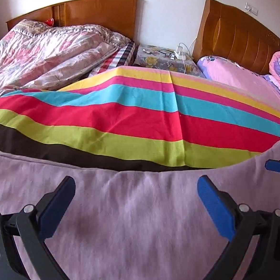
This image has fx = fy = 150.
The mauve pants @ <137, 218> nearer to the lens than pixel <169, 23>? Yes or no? yes
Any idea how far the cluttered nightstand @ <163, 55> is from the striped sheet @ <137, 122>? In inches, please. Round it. 42 inches
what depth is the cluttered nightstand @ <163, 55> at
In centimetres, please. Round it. 105 centimetres
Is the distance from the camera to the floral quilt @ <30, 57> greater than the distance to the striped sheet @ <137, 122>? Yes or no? yes
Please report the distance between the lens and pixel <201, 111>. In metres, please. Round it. 0.28 metres
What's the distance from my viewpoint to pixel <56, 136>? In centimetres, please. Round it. 19 centimetres
